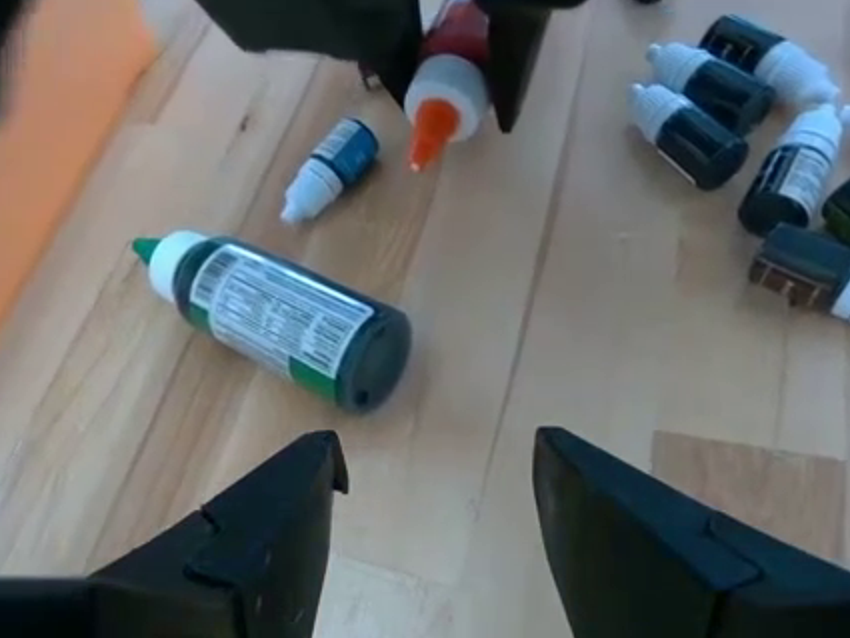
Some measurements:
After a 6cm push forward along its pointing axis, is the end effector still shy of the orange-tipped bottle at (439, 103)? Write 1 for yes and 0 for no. 1
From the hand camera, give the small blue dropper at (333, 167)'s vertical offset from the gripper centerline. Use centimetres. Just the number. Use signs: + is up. 3.6
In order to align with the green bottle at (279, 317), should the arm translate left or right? left
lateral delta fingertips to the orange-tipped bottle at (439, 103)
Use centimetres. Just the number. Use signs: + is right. 1.0
